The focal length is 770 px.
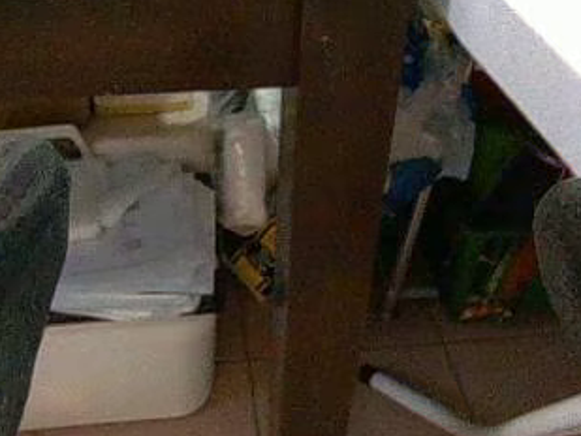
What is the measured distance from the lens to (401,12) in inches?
16.12

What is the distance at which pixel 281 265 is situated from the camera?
578mm

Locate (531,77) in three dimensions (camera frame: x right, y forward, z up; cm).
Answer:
(10.1, 31.9, 5.9)

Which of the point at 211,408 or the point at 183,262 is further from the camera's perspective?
the point at 211,408

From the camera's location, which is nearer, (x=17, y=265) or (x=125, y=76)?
(x=17, y=265)

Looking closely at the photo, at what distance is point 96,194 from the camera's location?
2.976 feet

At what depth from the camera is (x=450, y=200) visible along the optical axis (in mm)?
1010

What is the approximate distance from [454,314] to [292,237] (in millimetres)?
621

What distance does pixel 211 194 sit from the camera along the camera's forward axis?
956 millimetres

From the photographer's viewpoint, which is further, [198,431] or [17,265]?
[198,431]

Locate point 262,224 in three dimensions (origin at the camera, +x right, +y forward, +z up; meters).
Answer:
(-0.037, 0.999, -0.008)

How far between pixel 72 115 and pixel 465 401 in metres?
0.635

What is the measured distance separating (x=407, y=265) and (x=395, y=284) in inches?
1.86

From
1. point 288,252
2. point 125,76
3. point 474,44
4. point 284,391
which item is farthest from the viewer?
point 284,391

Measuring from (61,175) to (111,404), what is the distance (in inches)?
36.72

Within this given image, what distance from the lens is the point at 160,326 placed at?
2.866 ft

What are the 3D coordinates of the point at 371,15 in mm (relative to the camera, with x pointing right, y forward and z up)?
(44, 409, 110)

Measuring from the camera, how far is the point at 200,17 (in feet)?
1.304

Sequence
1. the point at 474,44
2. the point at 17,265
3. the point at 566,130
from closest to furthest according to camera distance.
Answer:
1. the point at 17,265
2. the point at 566,130
3. the point at 474,44

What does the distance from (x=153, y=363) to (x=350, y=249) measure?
0.461 metres

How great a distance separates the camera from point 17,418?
8.7cm

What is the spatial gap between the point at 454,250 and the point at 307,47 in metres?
0.647

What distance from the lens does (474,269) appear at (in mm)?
1014
